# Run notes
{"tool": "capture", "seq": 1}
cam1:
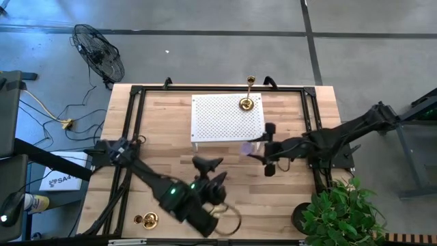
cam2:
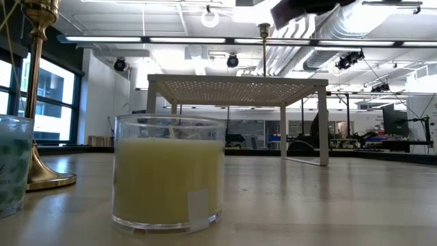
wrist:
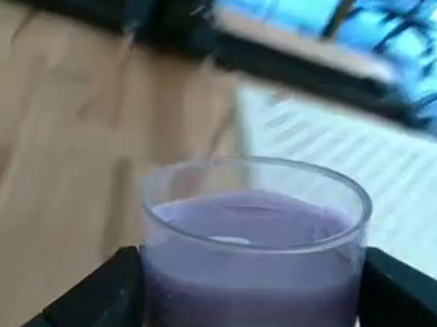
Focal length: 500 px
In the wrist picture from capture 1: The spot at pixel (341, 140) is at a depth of three hundred forty-seven millimetres.
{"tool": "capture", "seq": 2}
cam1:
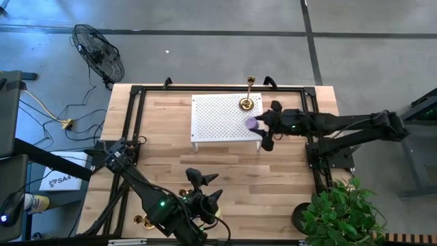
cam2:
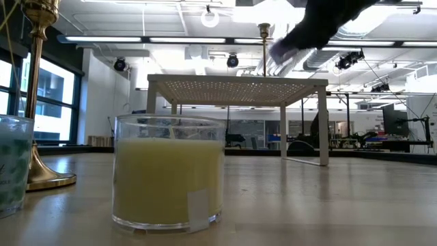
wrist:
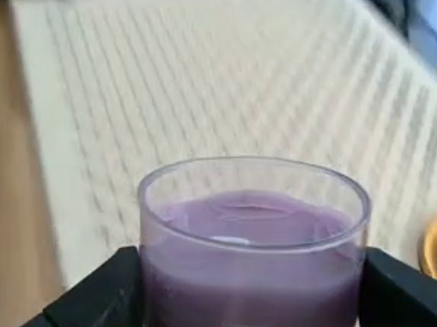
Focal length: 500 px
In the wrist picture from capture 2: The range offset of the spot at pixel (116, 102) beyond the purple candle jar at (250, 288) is one hundred sixty-one millimetres.
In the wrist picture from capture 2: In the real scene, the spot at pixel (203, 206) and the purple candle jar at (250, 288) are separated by twenty-five millimetres, point to point.
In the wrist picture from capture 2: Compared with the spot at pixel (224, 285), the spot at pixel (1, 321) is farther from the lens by two hundred thirty-one millimetres.
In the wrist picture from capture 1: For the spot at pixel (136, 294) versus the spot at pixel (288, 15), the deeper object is the spot at pixel (288, 15).
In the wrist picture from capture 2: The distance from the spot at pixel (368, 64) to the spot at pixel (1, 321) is two hundred eighty-seven millimetres.
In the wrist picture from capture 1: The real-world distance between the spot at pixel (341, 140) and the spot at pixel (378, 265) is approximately two hundred sixty millimetres.
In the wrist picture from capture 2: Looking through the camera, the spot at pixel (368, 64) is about two hundred ninety-nine millimetres away.
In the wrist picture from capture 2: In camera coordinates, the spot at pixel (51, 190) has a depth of two hundred seven millimetres.
